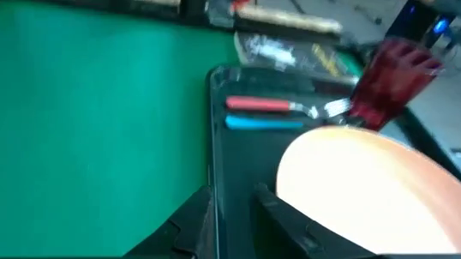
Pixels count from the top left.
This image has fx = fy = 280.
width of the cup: 7.3 centimetres
